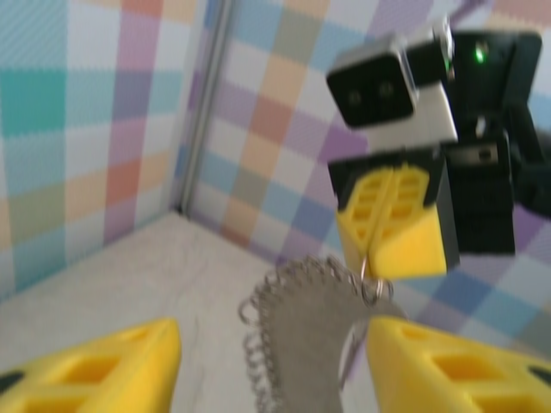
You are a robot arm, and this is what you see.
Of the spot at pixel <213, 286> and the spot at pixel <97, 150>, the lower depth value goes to the spot at pixel <97, 150>.
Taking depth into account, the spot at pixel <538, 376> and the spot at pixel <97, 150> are 63.7 centimetres apart.
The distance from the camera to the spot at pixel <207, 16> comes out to 68.2 centimetres.
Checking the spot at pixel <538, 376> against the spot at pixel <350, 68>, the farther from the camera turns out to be the spot at pixel <350, 68>.
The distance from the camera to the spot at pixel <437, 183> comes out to 16.0 centimetres.
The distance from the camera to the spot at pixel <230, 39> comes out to 72.9 centimetres.
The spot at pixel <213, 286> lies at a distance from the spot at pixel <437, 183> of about 57.8 centimetres.
